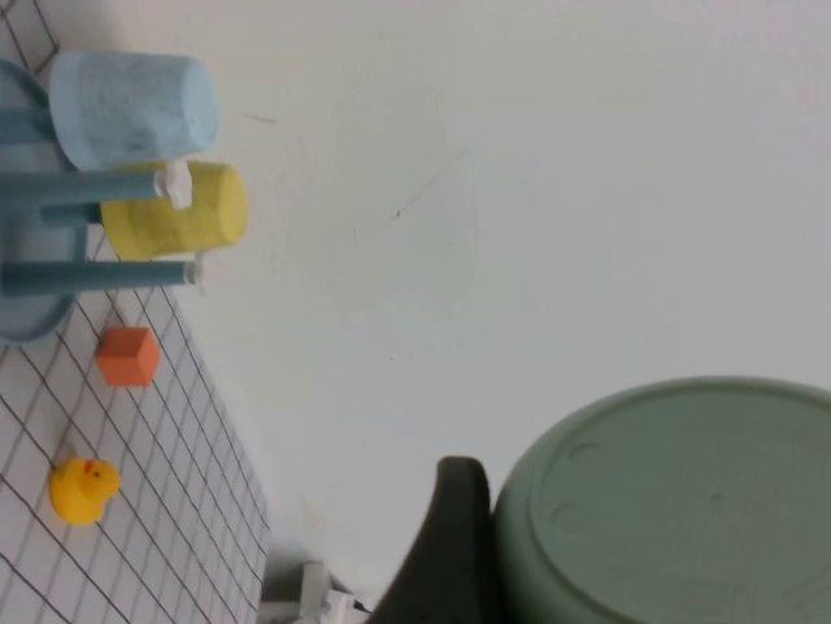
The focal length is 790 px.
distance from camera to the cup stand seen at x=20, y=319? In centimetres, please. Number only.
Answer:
55.1
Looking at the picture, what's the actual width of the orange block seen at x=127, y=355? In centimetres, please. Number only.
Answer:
5.2
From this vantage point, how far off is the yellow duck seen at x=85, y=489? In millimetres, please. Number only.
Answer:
570
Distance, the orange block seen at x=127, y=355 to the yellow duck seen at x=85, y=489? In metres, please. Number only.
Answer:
0.118
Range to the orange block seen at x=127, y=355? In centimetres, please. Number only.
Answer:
64.3
